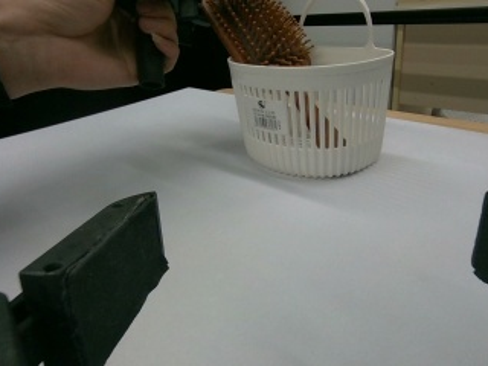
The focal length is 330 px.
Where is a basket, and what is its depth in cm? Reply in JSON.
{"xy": [311, 109], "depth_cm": 27.2}
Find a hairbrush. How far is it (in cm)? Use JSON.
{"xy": [260, 32], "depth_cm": 32.6}
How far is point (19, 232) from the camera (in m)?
0.263
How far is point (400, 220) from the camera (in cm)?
24.5
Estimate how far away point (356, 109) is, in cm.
27.7
